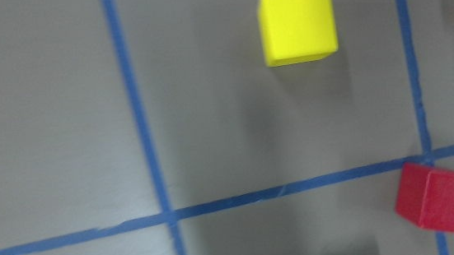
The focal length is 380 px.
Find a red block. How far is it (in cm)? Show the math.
Position in the image: (442, 200)
Edge pixels: (433, 229), (445, 169)
Size in the image = √((445 − 433)² + (229 − 169)²) = 61 px
Physical size ≈ 4.9 cm
Depth = focal length × physical size / size in the image = 380 × 4.9 / 61 = 30.5 cm
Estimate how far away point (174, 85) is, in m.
0.327
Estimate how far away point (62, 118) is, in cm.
32.3
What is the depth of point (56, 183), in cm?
32.9
